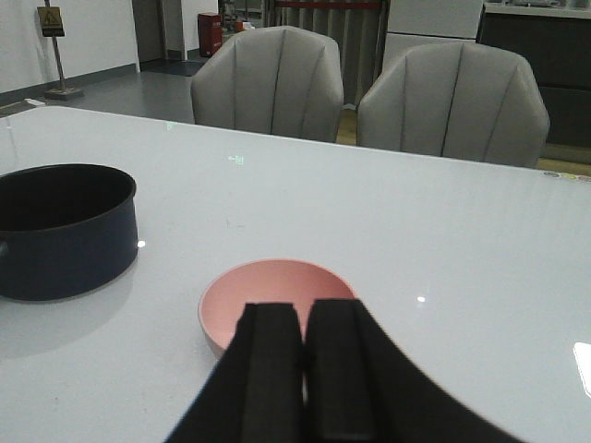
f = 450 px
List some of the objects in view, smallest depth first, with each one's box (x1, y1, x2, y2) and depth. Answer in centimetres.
1. black pot: [0, 164, 138, 301]; 43.1 cm
2. pink bowl: [199, 258, 356, 357]; 44.8 cm
3. gray chair: [357, 42, 549, 167]; 123.8 cm
4. gray chair: [191, 26, 343, 142]; 139.5 cm

